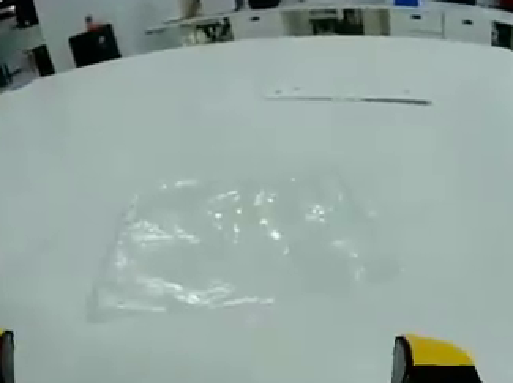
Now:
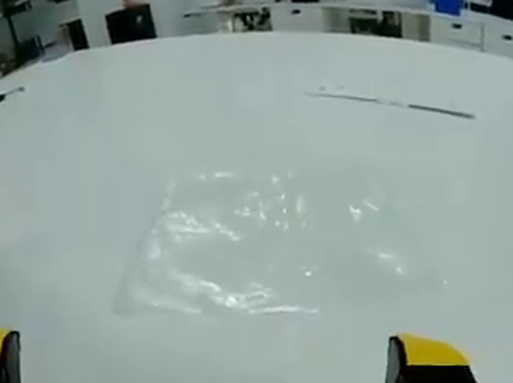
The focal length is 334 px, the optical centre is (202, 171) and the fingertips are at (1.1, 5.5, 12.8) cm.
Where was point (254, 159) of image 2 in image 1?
[215, 165]
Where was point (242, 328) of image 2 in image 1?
[206, 323]
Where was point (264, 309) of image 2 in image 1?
[224, 303]
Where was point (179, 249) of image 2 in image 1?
[145, 256]
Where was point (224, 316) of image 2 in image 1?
[188, 312]
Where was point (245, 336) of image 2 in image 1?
[210, 330]
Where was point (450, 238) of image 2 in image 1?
[411, 224]
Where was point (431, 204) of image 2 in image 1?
[391, 192]
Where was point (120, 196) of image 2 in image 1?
[88, 212]
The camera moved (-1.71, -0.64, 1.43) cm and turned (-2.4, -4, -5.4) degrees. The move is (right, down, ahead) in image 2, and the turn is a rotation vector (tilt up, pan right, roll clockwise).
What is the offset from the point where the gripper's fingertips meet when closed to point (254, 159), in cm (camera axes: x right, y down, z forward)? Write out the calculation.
In image 1: (215, 165)
Lens distortion: too large to triangulate
Estimated depth ~ 38.0 cm
Right of the camera ~ 6.1 cm
Down from the camera ~ -1.3 cm
From the fingertips = (right, down, depth) - fingertips = (6.1, -1.3, 38.0) - (1.1, 5.5, 12.8) = (5.0, -6.8, 25.2) cm
Between the fingers? no
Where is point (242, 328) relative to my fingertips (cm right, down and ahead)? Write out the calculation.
In image 1: (206, 323)
Lens distortion: too large to triangulate
Estimated depth ~ 20.2 cm
Right of the camera ~ 2.7 cm
Down from the camera ~ 10.4 cm
From the fingertips = (right, down, depth) - fingertips = (2.7, 10.4, 20.2) - (1.1, 5.5, 12.8) = (1.6, 4.9, 7.4) cm
Between the fingers? no
